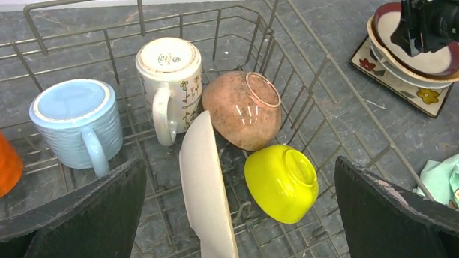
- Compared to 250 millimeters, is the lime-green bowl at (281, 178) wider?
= No
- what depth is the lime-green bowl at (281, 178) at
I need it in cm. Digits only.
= 40.9
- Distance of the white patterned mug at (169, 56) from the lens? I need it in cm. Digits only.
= 43.2
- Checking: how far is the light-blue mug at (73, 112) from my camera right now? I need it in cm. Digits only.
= 39.3
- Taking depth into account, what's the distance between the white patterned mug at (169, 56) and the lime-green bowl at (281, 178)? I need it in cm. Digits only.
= 21.7
